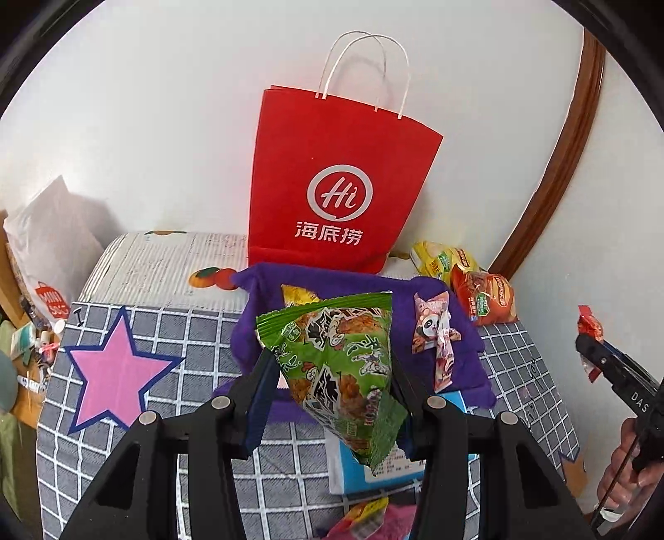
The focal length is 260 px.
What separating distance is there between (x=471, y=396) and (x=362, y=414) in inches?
11.31

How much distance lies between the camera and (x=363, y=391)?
85mm

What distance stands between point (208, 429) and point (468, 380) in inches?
14.28

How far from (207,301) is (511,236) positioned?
30.34 inches

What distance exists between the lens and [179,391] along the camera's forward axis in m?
0.233

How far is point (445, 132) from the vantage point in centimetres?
36.9

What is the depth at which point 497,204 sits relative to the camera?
50.8cm

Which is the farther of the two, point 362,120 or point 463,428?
point 362,120

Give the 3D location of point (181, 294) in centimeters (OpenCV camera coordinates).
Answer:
(-21.2, 0.9, 32.5)

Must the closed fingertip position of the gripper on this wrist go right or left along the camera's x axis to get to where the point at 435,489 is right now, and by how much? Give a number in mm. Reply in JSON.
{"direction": "right", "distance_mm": 26}

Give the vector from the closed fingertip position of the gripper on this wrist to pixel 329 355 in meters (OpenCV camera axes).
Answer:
(0.001, -0.008, -0.032)

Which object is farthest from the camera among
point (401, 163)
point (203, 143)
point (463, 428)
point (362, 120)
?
point (203, 143)

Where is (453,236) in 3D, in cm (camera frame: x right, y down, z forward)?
(31.1, -12.7, 56.3)

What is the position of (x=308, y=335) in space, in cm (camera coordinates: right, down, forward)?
(-0.8, 2.0, 10.8)

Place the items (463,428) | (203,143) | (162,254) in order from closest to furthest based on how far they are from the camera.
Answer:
(463,428), (203,143), (162,254)

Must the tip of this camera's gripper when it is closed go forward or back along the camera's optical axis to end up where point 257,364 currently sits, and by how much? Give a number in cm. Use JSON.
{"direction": "back", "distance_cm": 3.2}

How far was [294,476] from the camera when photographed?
0.204 m

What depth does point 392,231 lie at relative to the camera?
36.8 cm

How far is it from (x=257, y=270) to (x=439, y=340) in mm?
268

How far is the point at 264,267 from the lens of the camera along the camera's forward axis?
0.354 metres

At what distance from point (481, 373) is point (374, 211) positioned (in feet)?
0.927

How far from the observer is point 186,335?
281mm

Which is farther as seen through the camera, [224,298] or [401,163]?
[224,298]

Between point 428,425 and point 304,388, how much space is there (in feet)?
0.175

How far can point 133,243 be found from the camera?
14.25 inches

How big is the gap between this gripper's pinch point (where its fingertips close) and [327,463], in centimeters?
17.1

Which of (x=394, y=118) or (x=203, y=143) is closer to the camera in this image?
(x=394, y=118)
